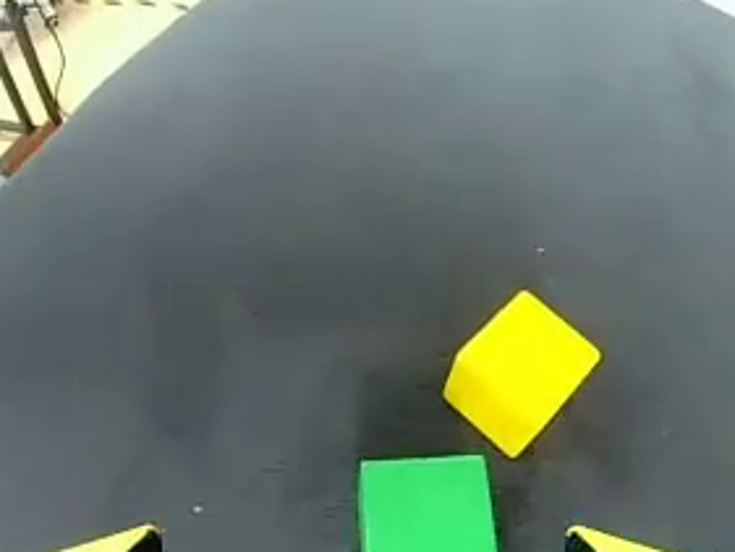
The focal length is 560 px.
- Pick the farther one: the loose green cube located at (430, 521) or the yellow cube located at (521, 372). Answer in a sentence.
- Measured from the camera, the farther of the loose green cube located at (430, 521) and the yellow cube located at (521, 372) is the yellow cube.
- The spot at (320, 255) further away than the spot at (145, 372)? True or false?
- True
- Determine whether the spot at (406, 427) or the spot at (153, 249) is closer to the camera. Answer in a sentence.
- Measured from the camera, the closer of the spot at (406, 427) and the spot at (153, 249) is the spot at (406, 427).
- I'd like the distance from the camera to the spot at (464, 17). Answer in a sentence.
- As far as I can tell, the spot at (464, 17) is 0.301 m from the camera.
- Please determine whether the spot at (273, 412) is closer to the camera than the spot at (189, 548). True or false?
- False
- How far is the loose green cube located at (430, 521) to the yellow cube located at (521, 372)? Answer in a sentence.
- The actual distance between the loose green cube located at (430, 521) and the yellow cube located at (521, 372) is close to 0.046 m.
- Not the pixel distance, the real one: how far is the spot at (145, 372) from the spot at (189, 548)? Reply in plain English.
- Straight-line distance, the spot at (145, 372) to the spot at (189, 548): 0.058 m.
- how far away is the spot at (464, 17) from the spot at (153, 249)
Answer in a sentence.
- The actual distance between the spot at (153, 249) and the spot at (464, 17) is close to 0.225 m.
